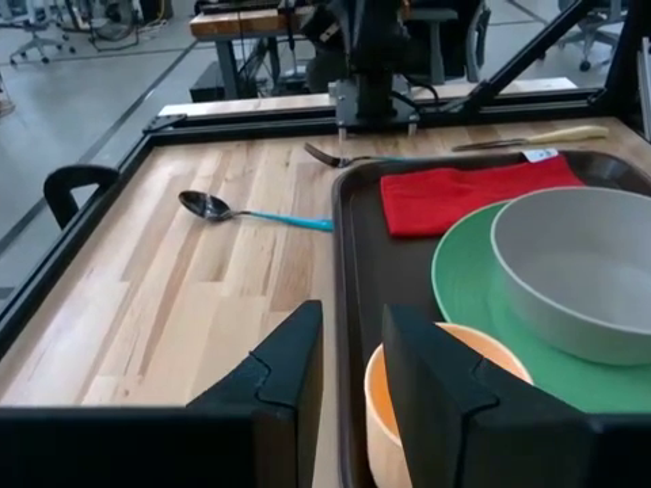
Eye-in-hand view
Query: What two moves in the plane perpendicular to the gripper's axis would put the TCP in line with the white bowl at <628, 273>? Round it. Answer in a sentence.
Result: Shift 26 cm to the right and 10 cm down.
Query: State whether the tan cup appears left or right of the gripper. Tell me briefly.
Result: Going by the photo, right.
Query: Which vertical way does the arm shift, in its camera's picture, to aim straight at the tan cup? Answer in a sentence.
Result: The gripper should go down.
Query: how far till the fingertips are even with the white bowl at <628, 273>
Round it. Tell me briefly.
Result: The white bowl at <628, 273>: 26 cm.
